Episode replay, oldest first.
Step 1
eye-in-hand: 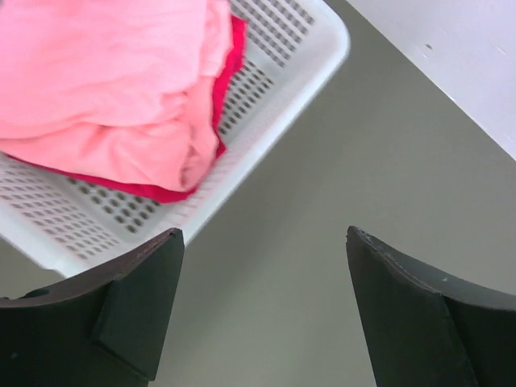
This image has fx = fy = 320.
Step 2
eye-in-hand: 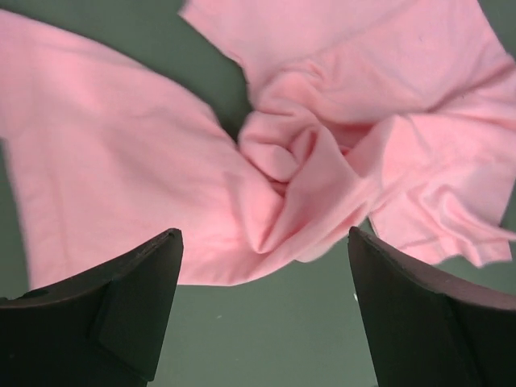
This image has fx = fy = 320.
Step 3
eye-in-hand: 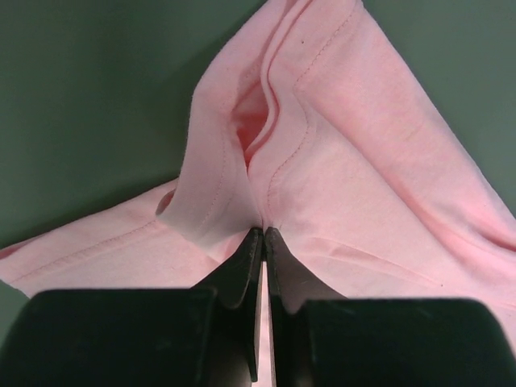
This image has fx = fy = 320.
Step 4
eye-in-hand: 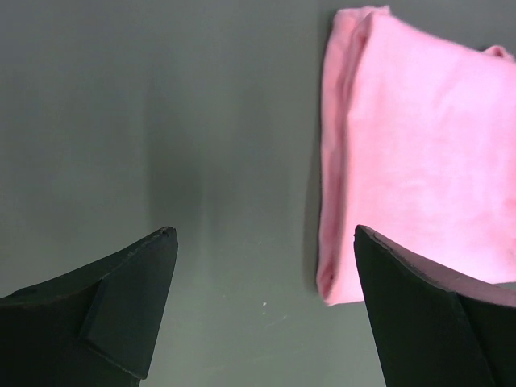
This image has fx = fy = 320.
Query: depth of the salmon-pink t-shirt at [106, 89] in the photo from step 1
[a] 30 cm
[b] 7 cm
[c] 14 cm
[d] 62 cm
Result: a
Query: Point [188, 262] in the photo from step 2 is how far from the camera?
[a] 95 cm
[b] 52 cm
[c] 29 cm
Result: c
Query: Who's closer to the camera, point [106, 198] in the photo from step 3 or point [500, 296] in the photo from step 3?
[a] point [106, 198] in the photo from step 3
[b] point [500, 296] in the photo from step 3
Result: a
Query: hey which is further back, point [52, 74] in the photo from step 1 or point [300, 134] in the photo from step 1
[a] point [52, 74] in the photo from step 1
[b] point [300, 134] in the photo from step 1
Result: b
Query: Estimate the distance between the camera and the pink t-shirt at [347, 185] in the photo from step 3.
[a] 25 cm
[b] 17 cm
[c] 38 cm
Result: b
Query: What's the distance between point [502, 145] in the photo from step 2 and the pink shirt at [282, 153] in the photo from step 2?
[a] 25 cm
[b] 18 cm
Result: a
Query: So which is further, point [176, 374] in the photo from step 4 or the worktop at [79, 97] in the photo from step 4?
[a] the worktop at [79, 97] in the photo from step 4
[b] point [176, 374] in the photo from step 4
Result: b
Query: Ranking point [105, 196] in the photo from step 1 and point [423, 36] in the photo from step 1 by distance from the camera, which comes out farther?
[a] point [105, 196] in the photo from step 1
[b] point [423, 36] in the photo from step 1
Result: b
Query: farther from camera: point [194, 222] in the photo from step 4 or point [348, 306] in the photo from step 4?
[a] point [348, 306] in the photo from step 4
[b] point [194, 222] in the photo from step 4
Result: a
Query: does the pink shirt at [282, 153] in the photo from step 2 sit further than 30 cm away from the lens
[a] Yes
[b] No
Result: b
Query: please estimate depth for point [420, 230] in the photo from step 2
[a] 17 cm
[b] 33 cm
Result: b
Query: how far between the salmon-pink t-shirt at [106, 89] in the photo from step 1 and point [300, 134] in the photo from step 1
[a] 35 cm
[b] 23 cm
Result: b
